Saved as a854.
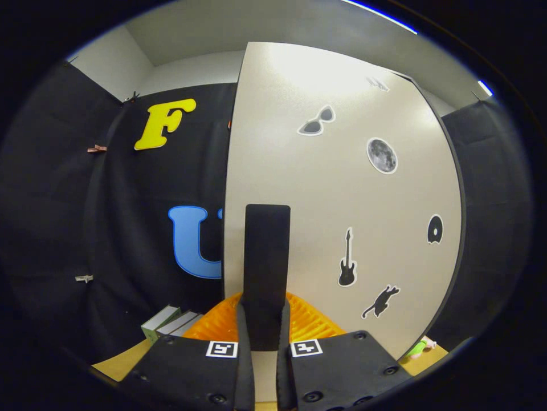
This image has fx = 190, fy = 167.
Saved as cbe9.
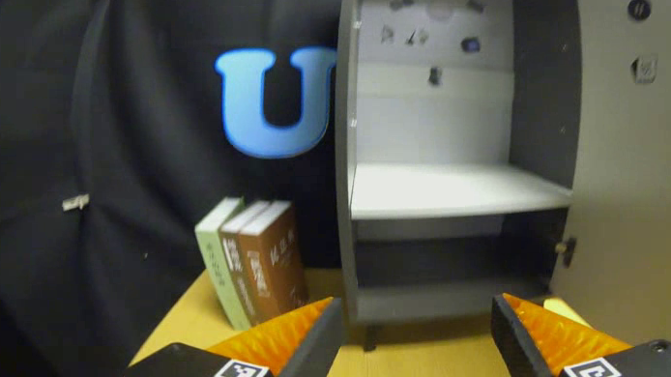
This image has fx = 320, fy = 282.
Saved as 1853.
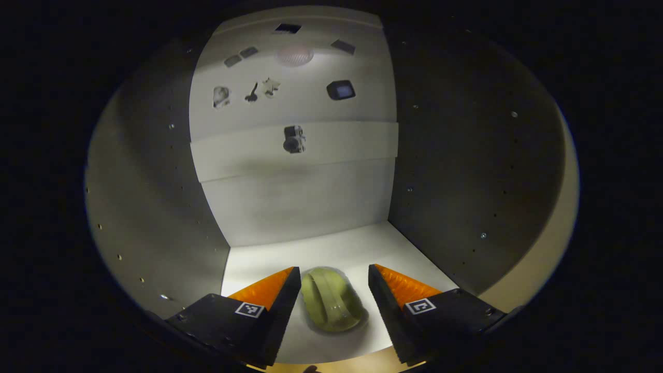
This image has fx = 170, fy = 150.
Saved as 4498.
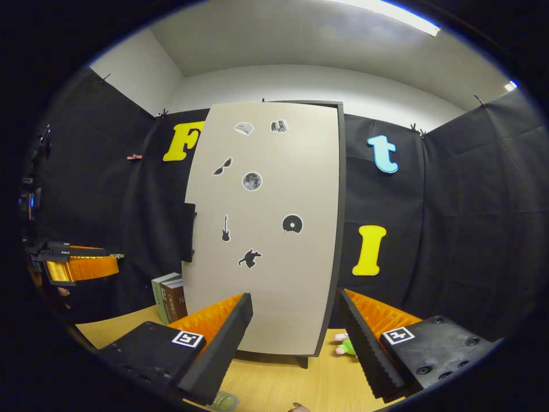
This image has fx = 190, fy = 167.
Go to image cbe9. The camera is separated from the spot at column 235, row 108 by 0.766 m.
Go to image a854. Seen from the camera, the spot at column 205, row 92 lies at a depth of 0.728 m.
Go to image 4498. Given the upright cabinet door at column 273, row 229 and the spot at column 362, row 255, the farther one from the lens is the spot at column 362, row 255.
